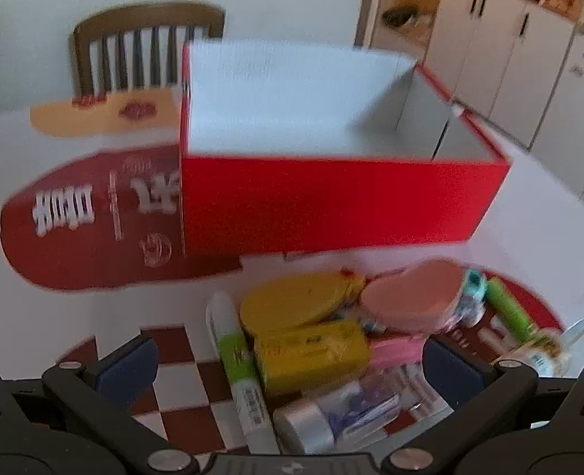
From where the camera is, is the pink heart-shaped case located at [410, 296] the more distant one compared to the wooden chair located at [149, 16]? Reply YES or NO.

NO

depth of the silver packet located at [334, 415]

~23.0 centimeters

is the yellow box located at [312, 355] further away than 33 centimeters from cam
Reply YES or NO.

NO

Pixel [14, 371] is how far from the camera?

~22.5 centimeters

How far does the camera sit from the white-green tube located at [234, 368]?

~24.7 centimeters

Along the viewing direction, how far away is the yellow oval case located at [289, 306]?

~27.8 centimeters

